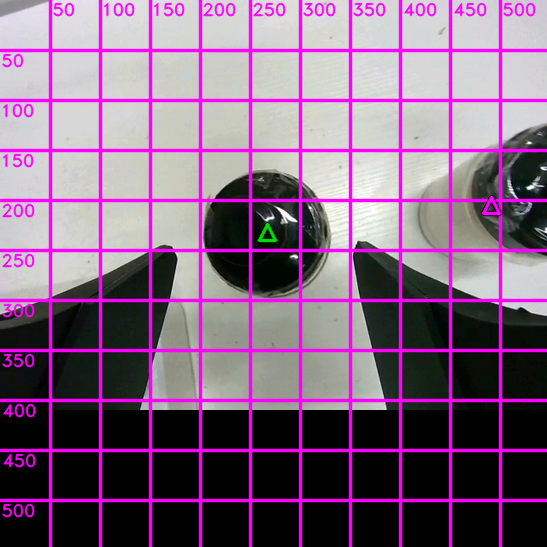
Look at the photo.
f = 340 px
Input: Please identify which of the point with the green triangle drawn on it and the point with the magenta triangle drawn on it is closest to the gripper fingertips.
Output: The point with the green triangle drawn on it
